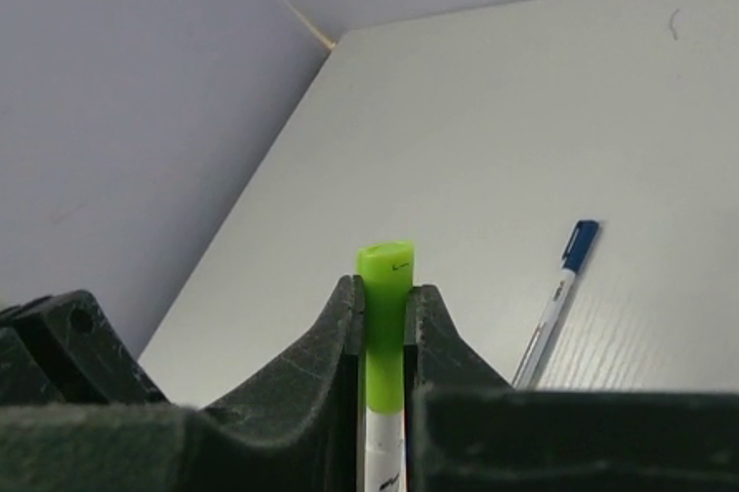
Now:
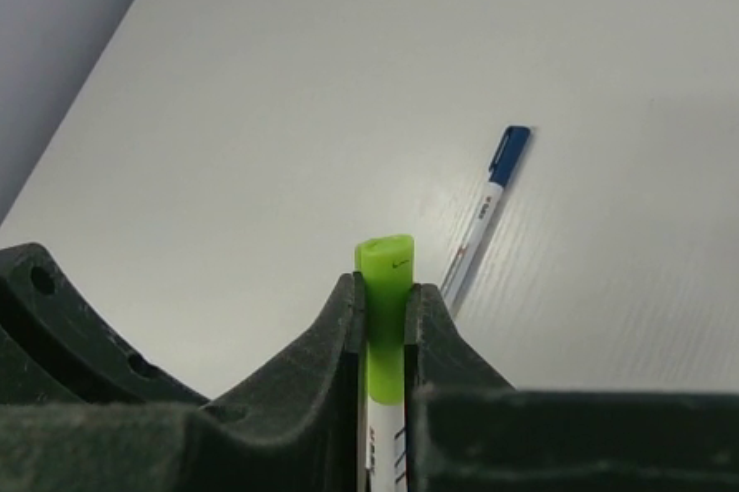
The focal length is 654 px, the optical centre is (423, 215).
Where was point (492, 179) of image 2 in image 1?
[565, 266]
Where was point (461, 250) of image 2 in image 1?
[538, 329]
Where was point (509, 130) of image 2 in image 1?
[579, 224]
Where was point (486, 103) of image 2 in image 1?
[560, 204]
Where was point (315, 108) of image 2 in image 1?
[415, 219]
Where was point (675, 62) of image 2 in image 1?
[725, 157]
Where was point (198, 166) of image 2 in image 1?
[315, 274]
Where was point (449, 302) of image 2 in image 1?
[528, 376]
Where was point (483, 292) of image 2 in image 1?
[559, 366]
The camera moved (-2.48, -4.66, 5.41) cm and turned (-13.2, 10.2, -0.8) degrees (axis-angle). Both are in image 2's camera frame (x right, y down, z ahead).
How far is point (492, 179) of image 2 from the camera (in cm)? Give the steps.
In image 1: (565, 266)
Lens distortion: small
Corrected for the turn = (565, 266) rotated by (13.2, -10.2, 0.8) degrees = (447, 116)
Parallax in y = 116 - 179 = -63 px
Pixels from centre = 116 - 215 = -99 px
Depth = (focal length * move down - pixels from centre * move ahead) / parallax = (654 * (-4.66) - (-99) * 5.41) / (-63) = (-3047.64 - (-535.59)) / (-63) = -2512.05 / (-63) = 39.9 cm
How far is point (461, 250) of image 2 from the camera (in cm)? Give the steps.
In image 1: (538, 329)
Lens distortion: small
Corrected for the turn = (538, 329) rotated by (13.2, -10.2, 0.8) degrees = (419, 177)
Parallax in y = 177 - 250 = -73 px
Pixels from centre = 177 - 215 = -38 px
Depth = (focal length * move down - pixels from centre * move ahead) / parallax = (654 * (-4.66) - (-38) * 5.41) / (-73) = (-3047.64 - (-205.58)) / (-73) = -2842.06 / (-73) = 38.9 cm
